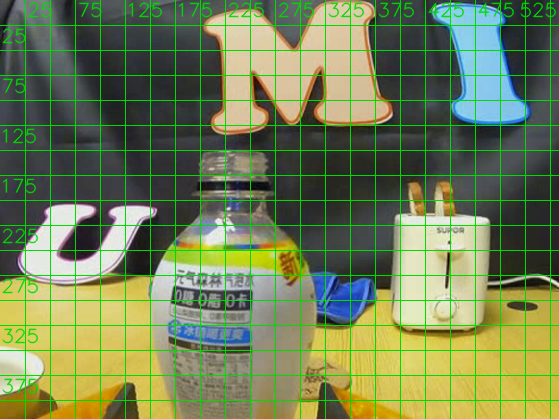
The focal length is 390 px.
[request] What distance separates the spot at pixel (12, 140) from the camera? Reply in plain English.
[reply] Approximately 0.894 m.
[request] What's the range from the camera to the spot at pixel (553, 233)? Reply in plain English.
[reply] Roughly 0.607 m.
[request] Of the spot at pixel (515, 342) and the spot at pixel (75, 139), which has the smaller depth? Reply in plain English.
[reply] The spot at pixel (515, 342) is the nearer one.
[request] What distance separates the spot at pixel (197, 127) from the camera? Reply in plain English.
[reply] The spot at pixel (197, 127) sits about 0.798 m away.
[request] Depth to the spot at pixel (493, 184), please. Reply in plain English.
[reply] I'd say 0.647 m.
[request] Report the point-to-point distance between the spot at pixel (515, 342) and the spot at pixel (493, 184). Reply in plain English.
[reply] Around 0.364 m.
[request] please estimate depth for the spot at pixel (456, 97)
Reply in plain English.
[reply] Somewhere near 0.658 m.
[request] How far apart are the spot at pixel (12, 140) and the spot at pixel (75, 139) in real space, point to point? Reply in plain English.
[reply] Best guess: 0.235 m.
